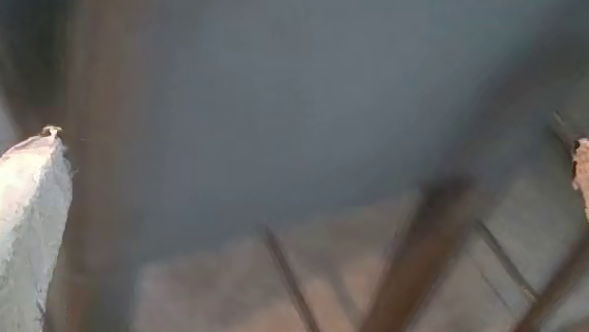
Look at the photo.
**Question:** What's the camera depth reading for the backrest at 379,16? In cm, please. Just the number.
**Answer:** 31.7

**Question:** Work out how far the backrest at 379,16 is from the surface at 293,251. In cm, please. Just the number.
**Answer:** 81.2

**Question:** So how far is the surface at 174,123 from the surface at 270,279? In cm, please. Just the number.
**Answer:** 76.9

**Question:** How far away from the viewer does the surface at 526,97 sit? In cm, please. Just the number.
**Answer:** 46.1

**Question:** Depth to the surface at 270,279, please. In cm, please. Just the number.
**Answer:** 104.7

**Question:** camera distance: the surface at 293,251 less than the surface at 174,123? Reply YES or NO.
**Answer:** NO

